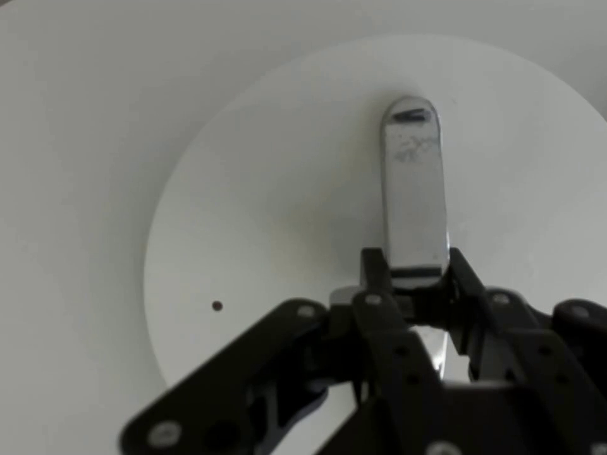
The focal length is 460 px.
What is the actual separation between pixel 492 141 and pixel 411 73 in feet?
0.13

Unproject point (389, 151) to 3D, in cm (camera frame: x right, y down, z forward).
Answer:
(3.0, -2.7, 16.0)

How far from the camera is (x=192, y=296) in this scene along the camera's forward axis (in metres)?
0.19

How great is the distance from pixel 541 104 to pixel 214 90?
0.580ft

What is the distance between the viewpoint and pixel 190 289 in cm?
18.7

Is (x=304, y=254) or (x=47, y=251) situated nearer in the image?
(x=304, y=254)

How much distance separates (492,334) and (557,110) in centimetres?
10.0

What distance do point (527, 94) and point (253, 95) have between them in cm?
9.9

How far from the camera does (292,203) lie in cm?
17.9

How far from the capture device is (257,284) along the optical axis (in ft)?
0.61

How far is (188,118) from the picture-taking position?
0.27 meters

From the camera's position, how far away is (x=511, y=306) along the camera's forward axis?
0.12 meters

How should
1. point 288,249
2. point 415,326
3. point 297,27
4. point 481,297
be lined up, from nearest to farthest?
point 481,297 < point 415,326 < point 288,249 < point 297,27

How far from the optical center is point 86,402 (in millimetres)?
288

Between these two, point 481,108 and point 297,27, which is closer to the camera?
point 481,108

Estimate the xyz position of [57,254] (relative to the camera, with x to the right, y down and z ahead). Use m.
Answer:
(-0.145, 0.016, 0.280)

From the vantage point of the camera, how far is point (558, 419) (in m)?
0.07

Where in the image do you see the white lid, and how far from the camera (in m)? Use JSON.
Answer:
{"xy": [270, 240], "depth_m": 0.182}
